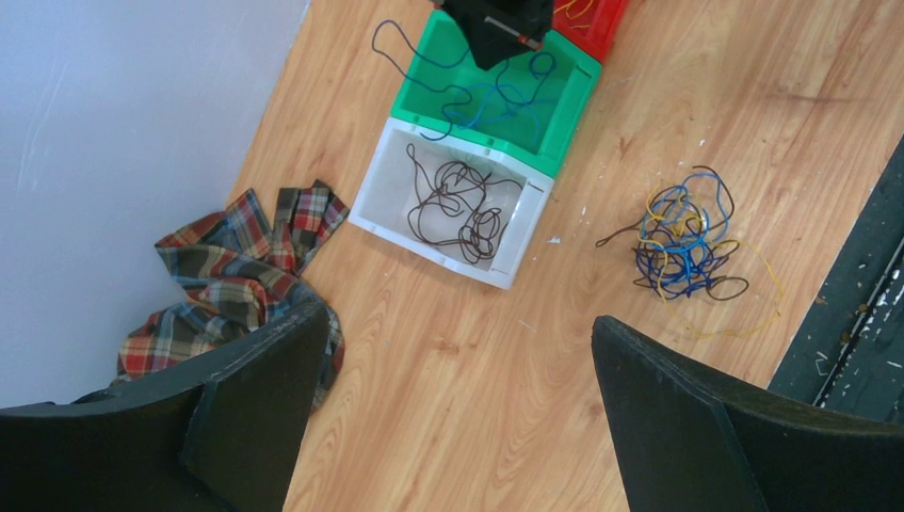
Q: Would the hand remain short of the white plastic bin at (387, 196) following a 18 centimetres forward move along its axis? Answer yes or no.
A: Yes
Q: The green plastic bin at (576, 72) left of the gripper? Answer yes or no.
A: No
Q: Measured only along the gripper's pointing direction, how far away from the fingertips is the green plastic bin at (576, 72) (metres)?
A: 0.347 metres
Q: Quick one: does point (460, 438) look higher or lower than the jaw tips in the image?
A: Lower
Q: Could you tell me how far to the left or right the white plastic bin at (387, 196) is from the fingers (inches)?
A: Left: 3.4 inches
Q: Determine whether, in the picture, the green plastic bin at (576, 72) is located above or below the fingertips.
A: Above
